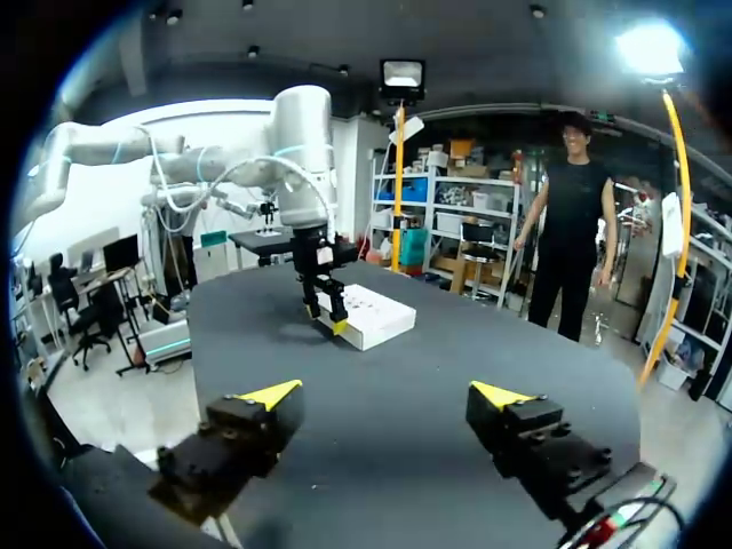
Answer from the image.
distance camera the point at (478, 172)
Answer in m. Just the number. 2.235
Report the point-to-point distance between the point at (535, 184) and the white box located at (378, 321). Answer in m. Just the number. 2.958
Which one is more in the foreground, the point at (304, 331) or the point at (252, 358)? point at (252, 358)
Would you say the white box located at (378, 321) or the point at (197, 381) is farther from the camera? white box located at (378, 321)
Distance of the point at (219, 420) from camera < 0.1m? Yes
How far is the point at (478, 172) away from the point at (304, 331)? Answer in m. Just the number. 2.557
